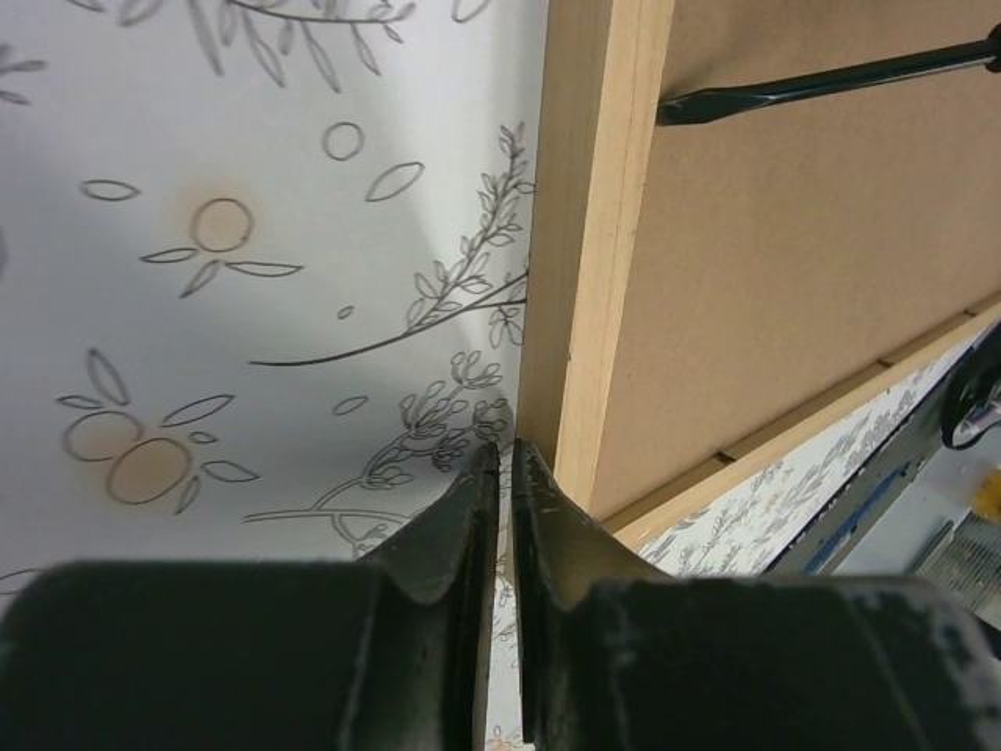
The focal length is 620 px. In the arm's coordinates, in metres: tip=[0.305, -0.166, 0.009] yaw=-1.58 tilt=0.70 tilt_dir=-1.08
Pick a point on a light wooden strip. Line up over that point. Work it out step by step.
Light wooden strip: pixel (606, 47)
Where the gripper would land: (494, 452)
Gap right in the image ≈ 0.012 m
Gap up in the image ≈ 0.089 m
Image right, in the arm's axes = (cos(yaw), sin(yaw)) = (cos(-1.58), sin(-1.58)) = (-0.009, -1.000)
Image up, in the arm's axes = (-sin(yaw), cos(yaw)) = (1.000, -0.009)
Move = gap right * image right + gap up * image up = 0.012 * (-0.009, -1.000) + 0.089 * (1.000, -0.009) = (0.089, -0.013) m
Target = tip + move = (0.305, -0.166) + (0.089, -0.013) = (0.394, -0.179) m
Length of the move = sqrt(0.089^2 + (-0.013)^2) = 0.090 m
Lined up already (within 0.02 m)? 0.090 >= 0.02, so no
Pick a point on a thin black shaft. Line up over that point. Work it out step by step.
Thin black shaft: pixel (704, 105)
Where the gripper would land: (494, 452)
Gap right in the image ≈ 0.043 m
Gap up in the image ≈ 0.077 m
Image right, in the arm's axes = (cos(yaw), sin(yaw)) = (cos(-1.58), sin(-1.58)) = (-0.009, -1.000)
Image up, in the arm's axes = (-sin(yaw), cos(yaw)) = (1.000, -0.009)
Move = gap right * image right + gap up * image up = 0.043 * (-0.009, -1.000) + 0.077 * (1.000, -0.009) = (0.077, -0.044) m
Target = tip + move = (0.305, -0.166) + (0.077, -0.044) = (0.382, -0.210) m
Length of the move = sqrt(0.077^2 + (-0.044)^2) = 0.089 m
Lined up already (within 0.02 m)? 0.089 >= 0.02, so no
